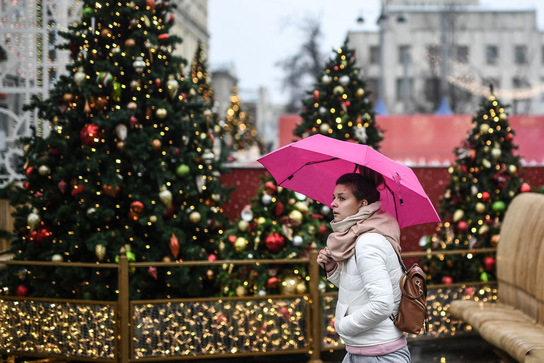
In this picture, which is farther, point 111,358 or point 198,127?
point 198,127

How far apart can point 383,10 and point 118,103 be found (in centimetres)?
1312

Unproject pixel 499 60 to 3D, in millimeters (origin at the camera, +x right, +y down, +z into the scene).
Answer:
(22223, -11870, 49875)

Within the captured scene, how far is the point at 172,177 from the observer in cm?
616

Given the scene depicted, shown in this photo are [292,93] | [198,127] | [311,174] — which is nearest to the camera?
[311,174]

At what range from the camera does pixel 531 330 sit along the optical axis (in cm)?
448

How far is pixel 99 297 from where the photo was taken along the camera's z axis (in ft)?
19.1

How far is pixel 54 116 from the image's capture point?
6.27 metres

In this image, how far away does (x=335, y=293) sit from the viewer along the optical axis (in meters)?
5.24

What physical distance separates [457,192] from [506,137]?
0.98 m

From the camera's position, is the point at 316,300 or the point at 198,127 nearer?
the point at 316,300

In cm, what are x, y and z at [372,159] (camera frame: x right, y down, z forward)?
(54, -12, 272)

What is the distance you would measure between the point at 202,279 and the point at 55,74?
16.4 feet

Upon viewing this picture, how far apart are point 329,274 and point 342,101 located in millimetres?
5314

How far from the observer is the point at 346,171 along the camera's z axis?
326 centimetres

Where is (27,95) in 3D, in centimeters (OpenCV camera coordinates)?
(-398, -140, 830)

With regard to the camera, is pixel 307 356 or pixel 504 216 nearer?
pixel 307 356

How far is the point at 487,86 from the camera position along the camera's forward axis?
41969 millimetres

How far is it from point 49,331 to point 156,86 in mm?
3075

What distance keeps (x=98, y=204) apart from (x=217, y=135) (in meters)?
7.11

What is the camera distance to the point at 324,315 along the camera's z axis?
5.27m

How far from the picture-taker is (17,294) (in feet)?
19.8

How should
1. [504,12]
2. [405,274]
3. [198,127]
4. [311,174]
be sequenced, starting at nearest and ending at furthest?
1. [405,274]
2. [311,174]
3. [198,127]
4. [504,12]
